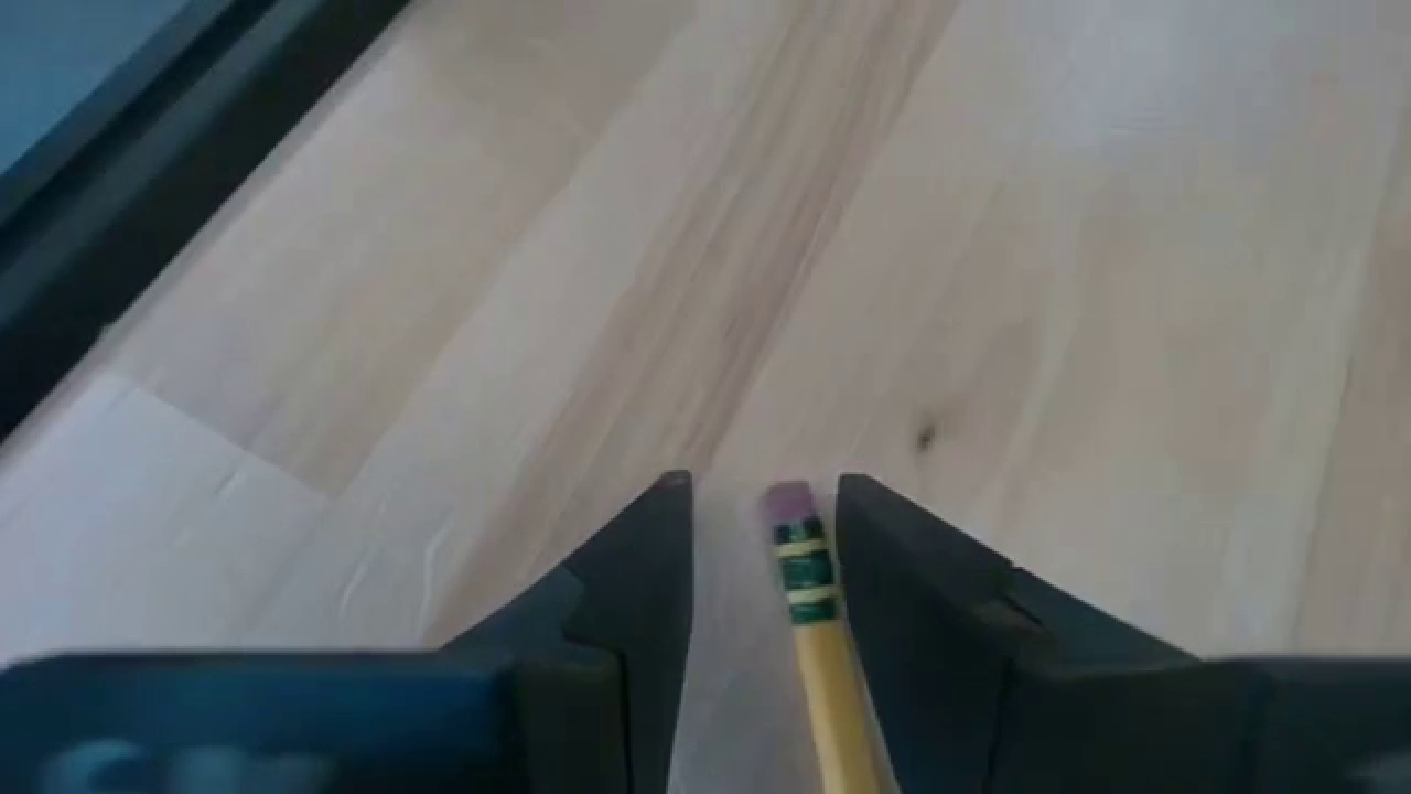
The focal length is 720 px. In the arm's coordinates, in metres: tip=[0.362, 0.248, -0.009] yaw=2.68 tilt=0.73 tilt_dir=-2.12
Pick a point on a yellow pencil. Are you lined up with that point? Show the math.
Yellow pencil: at (814, 618)
Where the gripper would land if it went straight down: (773, 518)
Gap right in the picture ≈ 0.005 m
Gap up in the picture ≈ -0.015 m
Picture right, in the arm's axes = (cos(yaw), sin(yaw)) = (cos(2.68), sin(2.68)) = (-0.895, 0.445)
Picture up, in the arm's axes = (-sin(yaw), cos(yaw)) = (-0.445, -0.895)
Move = gap right × picture right + gap up × picture up = 0.005 × (-0.895, 0.445) + (-0.015) × (-0.445, -0.895) = (0.002, 0.016) m
New position = tip + move = (0.362, 0.248) + (0.002, 0.016) = (0.364, 0.264) m
Distance to move = √(0.002² + 0.016²) = 0.016 m
Lined up (within 0.02 m)? 0.016 < 0.02, so yes
